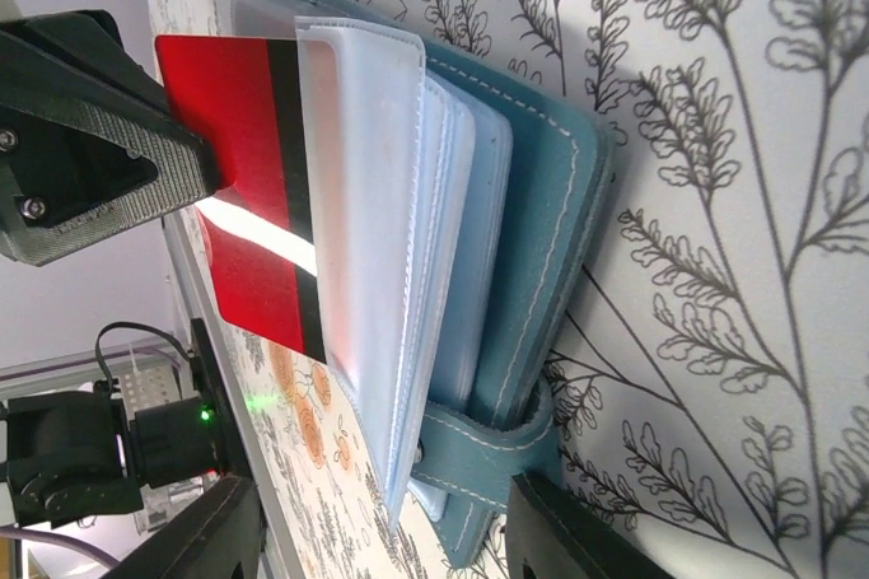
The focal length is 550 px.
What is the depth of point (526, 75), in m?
0.082
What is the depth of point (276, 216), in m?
0.137
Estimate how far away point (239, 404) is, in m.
0.410
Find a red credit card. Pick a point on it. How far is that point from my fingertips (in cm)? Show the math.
Where the fingertips would meet: at (390, 504), depth: about 9.5 cm
Red credit card: at (228, 75), depth: about 12.7 cm
Forward = object depth - fingertip depth = 12.7 - 9.5 = 3.2 cm
Right of the fingertips: about -3.7 cm
Down from the fingertips: about -8.9 cm
Distance = sqrt(forward^2 + right^2 + down^2) = sqrt(3.2^2 + (-3.7)^2 + (-8.9)^2) = 10.2 cm
